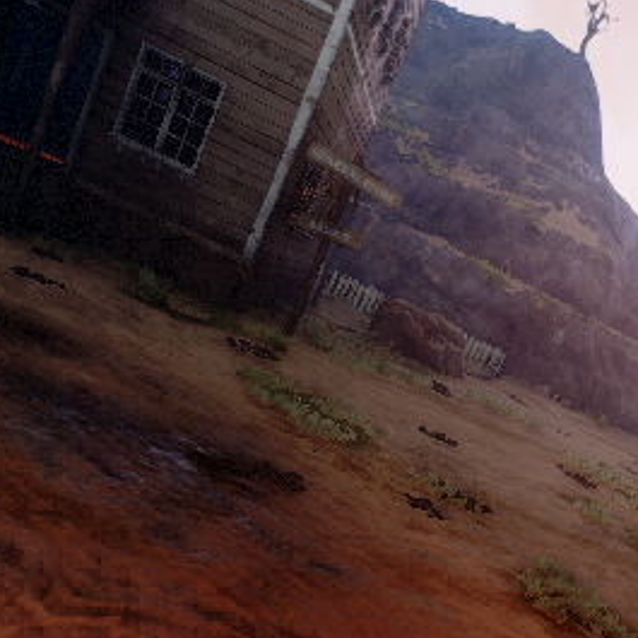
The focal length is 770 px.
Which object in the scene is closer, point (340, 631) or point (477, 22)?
point (340, 631)

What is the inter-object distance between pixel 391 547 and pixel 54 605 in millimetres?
2934

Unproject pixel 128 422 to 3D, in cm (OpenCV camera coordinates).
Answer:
(-142, 83, 609)

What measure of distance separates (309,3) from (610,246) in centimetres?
3243

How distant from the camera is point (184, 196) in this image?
1388 centimetres

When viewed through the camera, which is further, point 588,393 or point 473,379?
point 588,393

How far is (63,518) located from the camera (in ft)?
13.3

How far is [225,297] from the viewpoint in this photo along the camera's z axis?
14.0 meters

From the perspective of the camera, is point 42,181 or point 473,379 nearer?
point 42,181

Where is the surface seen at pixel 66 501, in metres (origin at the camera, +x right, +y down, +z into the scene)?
(-1.34, 1.01, 4.26)

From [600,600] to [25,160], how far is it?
9.90 metres

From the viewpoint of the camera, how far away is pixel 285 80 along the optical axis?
1360 cm

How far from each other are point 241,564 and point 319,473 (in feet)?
8.49

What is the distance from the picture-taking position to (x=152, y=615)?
342cm

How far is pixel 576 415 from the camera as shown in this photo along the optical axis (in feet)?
88.1

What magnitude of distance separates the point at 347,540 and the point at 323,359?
777 centimetres

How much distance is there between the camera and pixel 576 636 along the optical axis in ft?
17.3

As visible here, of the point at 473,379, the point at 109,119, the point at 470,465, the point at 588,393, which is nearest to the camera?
the point at 470,465

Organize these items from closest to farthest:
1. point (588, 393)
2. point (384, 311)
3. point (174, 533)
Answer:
point (174, 533) < point (384, 311) < point (588, 393)

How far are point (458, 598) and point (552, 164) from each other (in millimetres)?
46700

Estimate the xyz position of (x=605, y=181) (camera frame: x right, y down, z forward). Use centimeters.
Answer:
(1872, -861, 5091)

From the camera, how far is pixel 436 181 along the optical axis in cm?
3789

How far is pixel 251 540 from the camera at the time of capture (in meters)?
4.73
